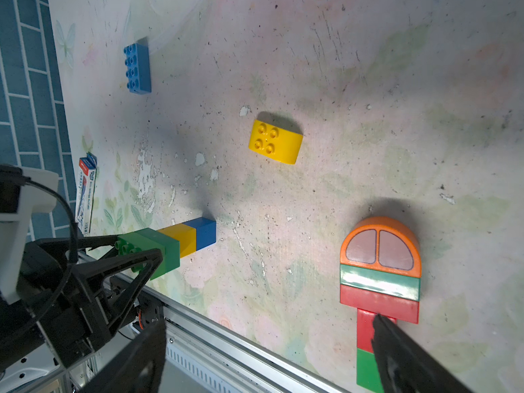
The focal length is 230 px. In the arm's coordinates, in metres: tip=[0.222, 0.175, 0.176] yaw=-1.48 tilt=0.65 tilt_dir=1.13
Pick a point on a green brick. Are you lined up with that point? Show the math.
Green brick: pixel (398, 285)
Where the gripper would land, going straight down: (344, 240)
Error right in the image ~ 0.044 m
Error up in the image ~ -0.027 m
Image right, in the arm's axes = (cos(yaw), sin(yaw)) = (cos(-1.48), sin(-1.48)) = (0.091, -0.996)
Image up, in the arm's axes = (-sin(yaw), cos(yaw)) = (0.996, 0.091)
Move = error right * image right + error up * image up = 0.044 * (0.091, -0.996) + (-0.027) * (0.996, 0.091) = (-0.023, -0.046) m
Target = tip + move = (0.222, 0.175) + (-0.023, -0.046) = (0.199, 0.129) m
Length of the move = sqrt((-0.023)**2 + (-0.046)**2) = 0.051 m
Lined up (within 0.02 m)? 0.051 >= 0.02, so no
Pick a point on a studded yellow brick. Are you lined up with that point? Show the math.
Studded yellow brick: pixel (275, 143)
Where the gripper would land, going straight down: (344, 240)
Error right in the image ~ -0.080 m
Error up in the image ~ 0.083 m
Image right, in the arm's axes = (cos(yaw), sin(yaw)) = (cos(-1.48), sin(-1.48)) = (0.091, -0.996)
Image up, in the arm's axes = (-sin(yaw), cos(yaw)) = (0.996, 0.091)
Move = error right * image right + error up * image up = -0.080 * (0.091, -0.996) + 0.083 * (0.996, 0.091) = (0.075, 0.087) m
Target = tip + move = (0.222, 0.175) + (0.075, 0.087) = (0.297, 0.262) m
Length of the move = sqrt(0.075**2 + 0.087**2) = 0.115 m
Lined up (within 0.02 m)? 0.115 >= 0.02, so no
